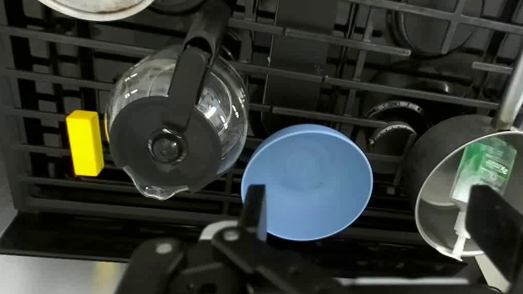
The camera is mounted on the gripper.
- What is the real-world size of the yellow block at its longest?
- around 8.4 cm
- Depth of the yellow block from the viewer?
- around 46.6 cm
